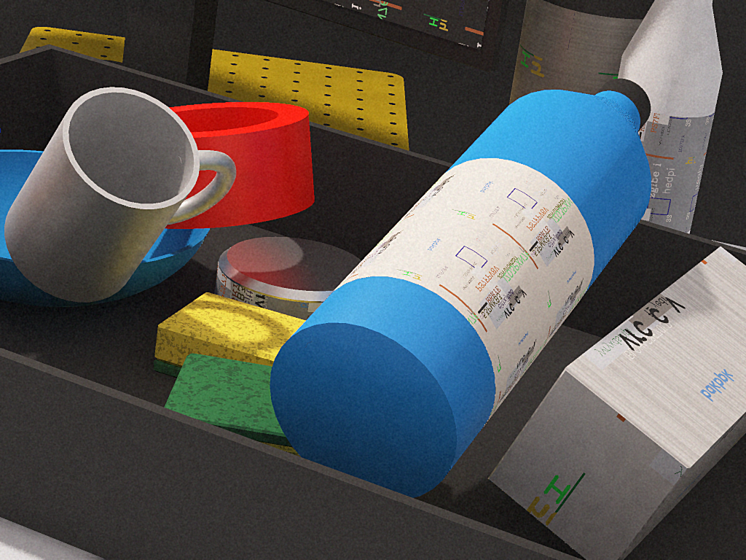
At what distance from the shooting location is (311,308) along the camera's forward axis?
115.4 cm

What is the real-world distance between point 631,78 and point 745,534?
346 mm

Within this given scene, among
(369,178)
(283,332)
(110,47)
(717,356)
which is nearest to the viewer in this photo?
(717,356)

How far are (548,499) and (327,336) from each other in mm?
141

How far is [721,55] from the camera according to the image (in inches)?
66.75

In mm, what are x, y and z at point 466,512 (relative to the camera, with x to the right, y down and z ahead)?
(43, 108, 1022)

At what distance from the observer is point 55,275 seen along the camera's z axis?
3.568 ft

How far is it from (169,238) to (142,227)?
180 millimetres

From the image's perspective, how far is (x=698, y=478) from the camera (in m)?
1.064

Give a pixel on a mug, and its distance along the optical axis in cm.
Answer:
(97, 226), 105.2 cm

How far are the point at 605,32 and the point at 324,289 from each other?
10.90 inches

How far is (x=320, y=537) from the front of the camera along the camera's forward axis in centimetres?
88.5

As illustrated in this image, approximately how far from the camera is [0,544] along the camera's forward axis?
0.943 m

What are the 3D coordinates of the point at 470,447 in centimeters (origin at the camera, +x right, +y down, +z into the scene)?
(4.8, 8.3, 108.7)

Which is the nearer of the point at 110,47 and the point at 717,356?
the point at 717,356

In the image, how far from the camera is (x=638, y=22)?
4.344ft

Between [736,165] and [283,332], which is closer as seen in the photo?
[283,332]

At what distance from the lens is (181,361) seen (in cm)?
110.9
